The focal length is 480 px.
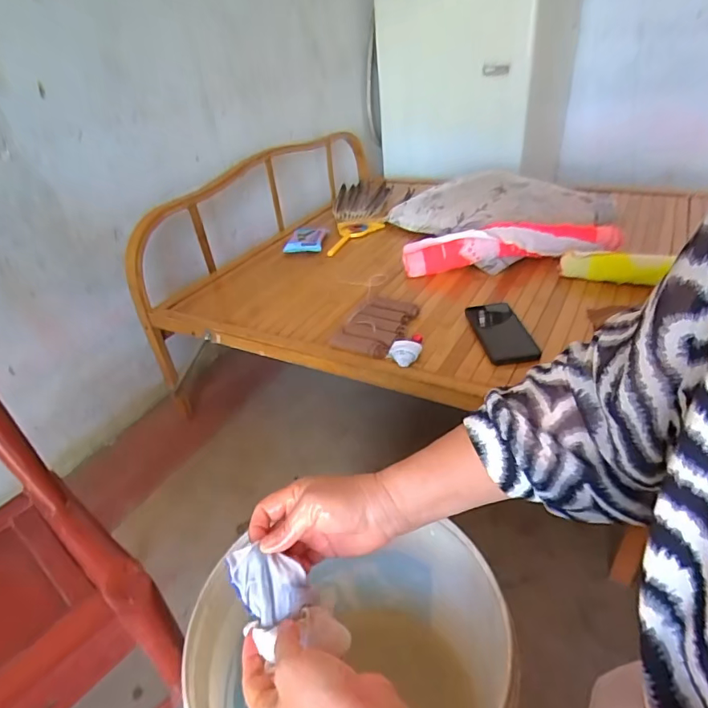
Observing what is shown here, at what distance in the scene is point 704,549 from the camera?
224mm

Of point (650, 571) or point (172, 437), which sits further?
point (172, 437)

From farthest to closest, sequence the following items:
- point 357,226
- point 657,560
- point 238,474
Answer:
point 357,226, point 238,474, point 657,560

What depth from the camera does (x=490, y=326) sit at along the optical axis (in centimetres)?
83.7

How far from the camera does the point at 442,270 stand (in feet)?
3.35

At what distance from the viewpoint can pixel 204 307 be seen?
0.98 m

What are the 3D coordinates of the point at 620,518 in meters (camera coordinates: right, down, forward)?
(0.201, 0.124, 0.363)

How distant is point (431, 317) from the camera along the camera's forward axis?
889 mm

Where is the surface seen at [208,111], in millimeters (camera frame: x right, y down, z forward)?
(-365, -609, 1207)

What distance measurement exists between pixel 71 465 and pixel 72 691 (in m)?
0.70

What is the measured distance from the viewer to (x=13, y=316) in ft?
2.90

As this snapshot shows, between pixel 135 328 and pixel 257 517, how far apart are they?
0.81 metres

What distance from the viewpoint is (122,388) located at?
1.10m

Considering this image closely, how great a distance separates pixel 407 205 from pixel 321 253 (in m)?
0.27

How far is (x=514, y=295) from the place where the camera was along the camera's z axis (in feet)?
3.04

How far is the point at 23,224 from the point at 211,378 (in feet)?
1.88

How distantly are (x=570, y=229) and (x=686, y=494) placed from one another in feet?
2.98

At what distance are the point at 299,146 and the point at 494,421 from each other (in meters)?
1.13

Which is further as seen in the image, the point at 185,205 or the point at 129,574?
the point at 185,205

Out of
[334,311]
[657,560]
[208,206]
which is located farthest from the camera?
[208,206]

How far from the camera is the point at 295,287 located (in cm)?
105.0

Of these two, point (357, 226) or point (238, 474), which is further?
point (357, 226)

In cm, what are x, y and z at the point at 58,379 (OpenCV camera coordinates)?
(-60.0, 5.1, 97.7)
